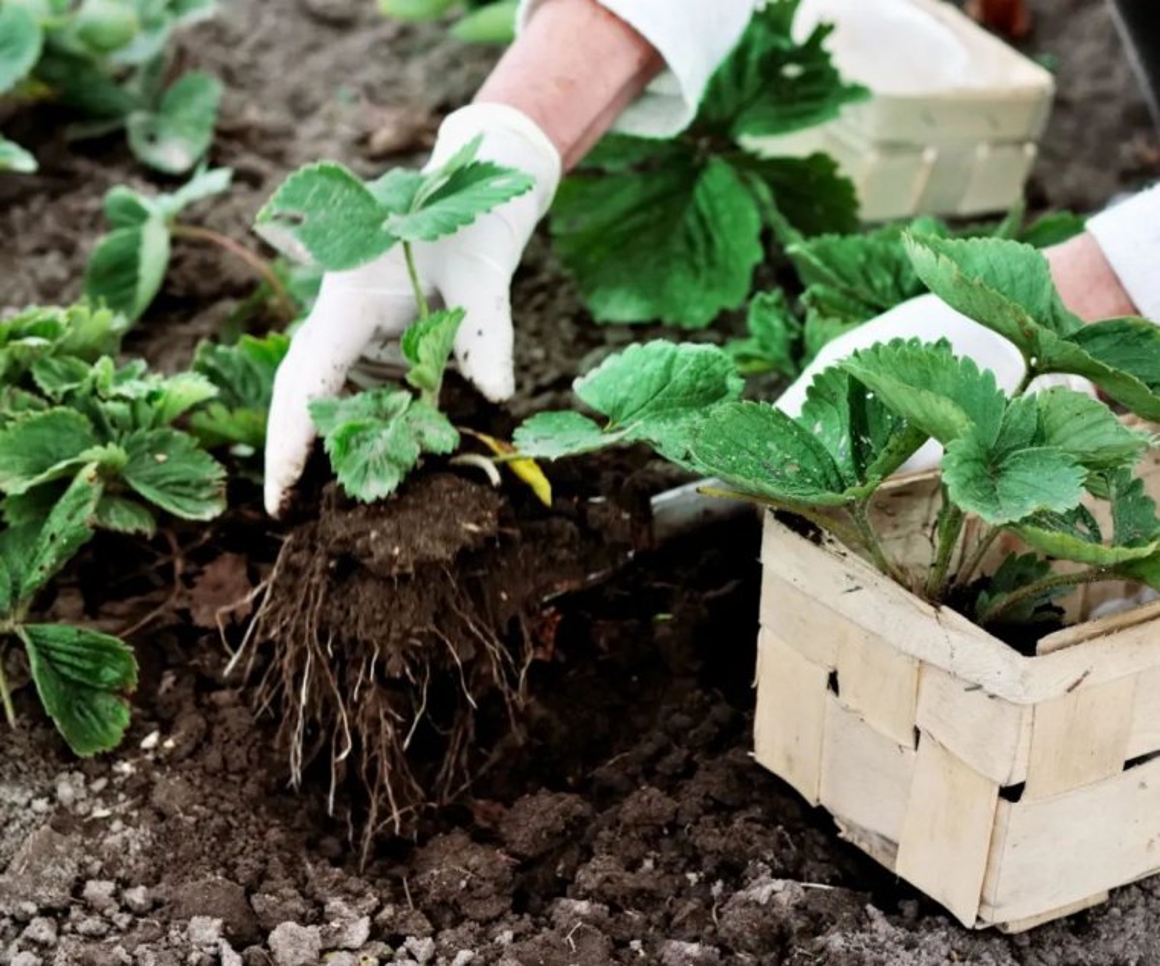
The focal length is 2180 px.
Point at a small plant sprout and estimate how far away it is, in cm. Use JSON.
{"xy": [428, 344], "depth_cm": 84.9}
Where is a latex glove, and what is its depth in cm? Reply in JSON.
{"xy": [391, 296], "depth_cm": 92.5}
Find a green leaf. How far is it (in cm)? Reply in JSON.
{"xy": [660, 241], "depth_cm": 113.4}
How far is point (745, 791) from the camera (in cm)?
87.0
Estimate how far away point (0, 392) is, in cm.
93.5
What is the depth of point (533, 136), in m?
0.949
